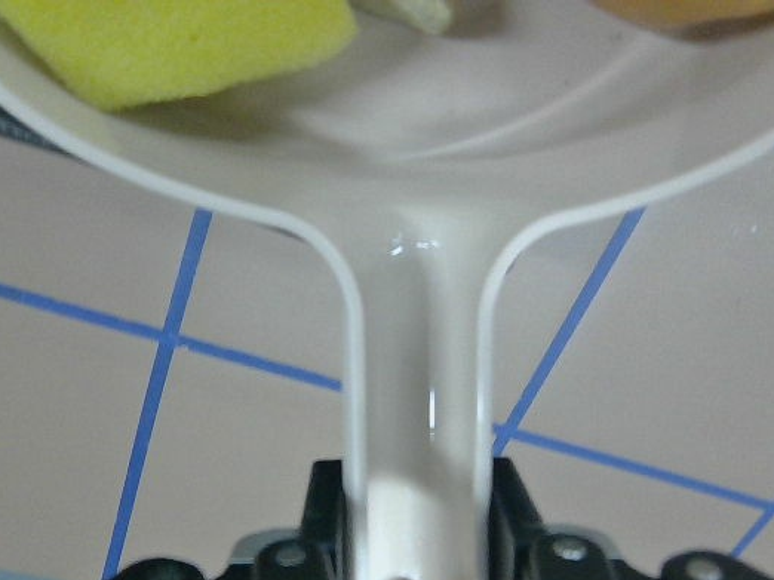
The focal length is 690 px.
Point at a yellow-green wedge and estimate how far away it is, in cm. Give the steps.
Position in the image: (175, 45)
Opposite edges: (36, 55), (335, 55)
Apparent span = 335 - 36 = 299 px
Real span ≈ 6.8 cm
Depth = focal length * real span / apparent span = 690 * 6.8 / 299 = 15.7 cm
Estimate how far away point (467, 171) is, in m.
0.165
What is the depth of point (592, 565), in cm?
10.3
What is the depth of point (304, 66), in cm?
16.9
